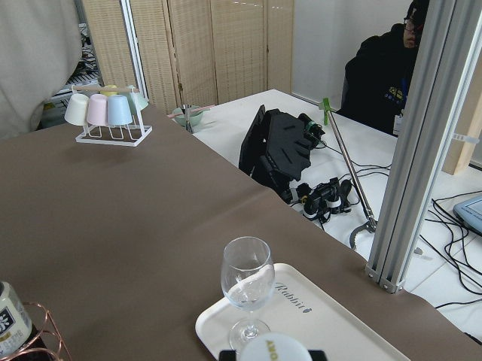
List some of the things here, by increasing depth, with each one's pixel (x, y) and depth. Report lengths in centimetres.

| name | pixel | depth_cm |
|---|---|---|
| clear wine glass | [248, 274] | 44.3 |
| white rectangular tray | [297, 308] | 61.4 |
| blue cup | [119, 113] | 110.0 |
| pink cup | [96, 115] | 110.5 |
| white cup rack | [138, 131] | 123.3 |
| green bowl | [195, 118] | 146.3 |
| gray curtain | [41, 44] | 166.0 |
| woven folding screen | [105, 22] | 172.2 |
| woven folding screen | [154, 42] | 179.5 |
| woven folding screen | [190, 19] | 191.3 |
| woven folding screen | [239, 29] | 223.1 |
| woven folding screen | [280, 13] | 239.7 |

